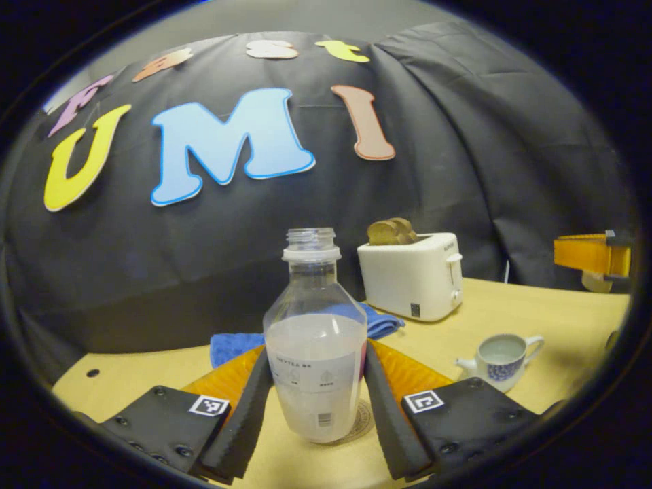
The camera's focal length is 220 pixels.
<question>how far behind point column 431, row 320, depth-wise, is point column 279, row 185?</question>
<answer>10.4 cm</answer>
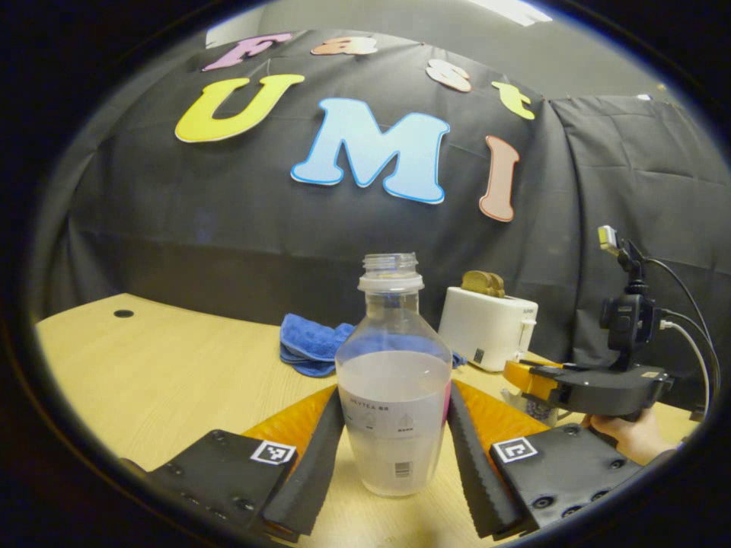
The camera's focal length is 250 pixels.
<question>how far behind point column 252, row 215, depth-wise, is point column 589, row 215?</question>
<answer>8.1 cm</answer>
